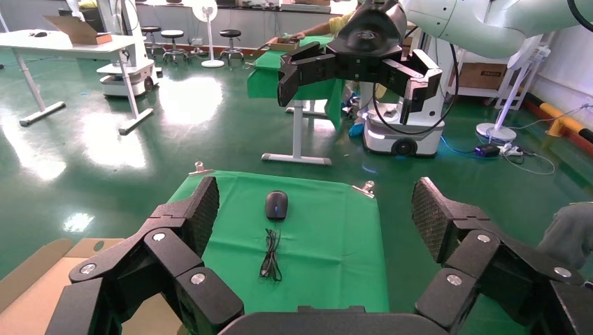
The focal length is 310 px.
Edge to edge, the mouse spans 6.3 cm.
